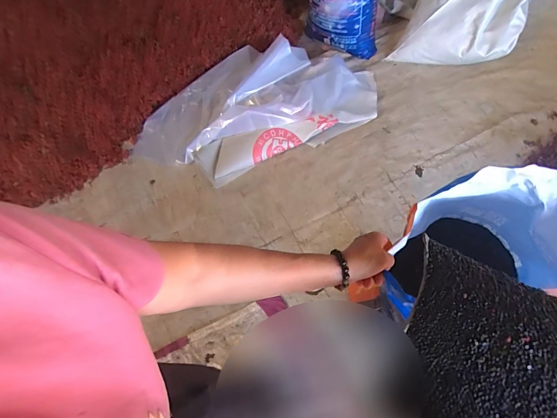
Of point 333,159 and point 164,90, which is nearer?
point 333,159

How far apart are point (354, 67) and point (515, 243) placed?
124.3 centimetres

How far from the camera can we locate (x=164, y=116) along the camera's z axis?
1663mm

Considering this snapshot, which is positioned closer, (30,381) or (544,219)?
(30,381)

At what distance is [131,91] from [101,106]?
16.0 centimetres

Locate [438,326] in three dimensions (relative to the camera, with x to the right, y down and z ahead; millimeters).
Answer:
(189, 138, 367)

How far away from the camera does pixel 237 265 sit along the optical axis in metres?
0.421

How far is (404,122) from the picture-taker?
1.537 meters

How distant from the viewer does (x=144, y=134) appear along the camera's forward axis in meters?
1.663

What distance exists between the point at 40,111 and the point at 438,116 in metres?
1.867

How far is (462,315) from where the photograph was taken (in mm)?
364

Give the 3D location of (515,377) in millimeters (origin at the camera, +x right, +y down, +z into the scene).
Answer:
(250, 177, 323)

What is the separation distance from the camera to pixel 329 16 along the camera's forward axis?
4.984 ft

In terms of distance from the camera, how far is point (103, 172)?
1.587 m

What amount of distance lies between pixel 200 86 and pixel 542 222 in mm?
1528

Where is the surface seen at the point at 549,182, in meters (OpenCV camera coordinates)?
(0.474, -0.046, 0.532)

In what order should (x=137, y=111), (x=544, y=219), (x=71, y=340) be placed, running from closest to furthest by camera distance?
(x=71, y=340)
(x=544, y=219)
(x=137, y=111)

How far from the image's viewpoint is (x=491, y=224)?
74.5cm

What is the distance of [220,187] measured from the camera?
1.504 meters

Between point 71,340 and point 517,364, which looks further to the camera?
point 517,364

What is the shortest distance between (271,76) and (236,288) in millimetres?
1389

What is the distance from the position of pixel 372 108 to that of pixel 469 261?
1.250 meters

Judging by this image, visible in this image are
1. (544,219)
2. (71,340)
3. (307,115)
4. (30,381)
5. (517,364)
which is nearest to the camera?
(30,381)
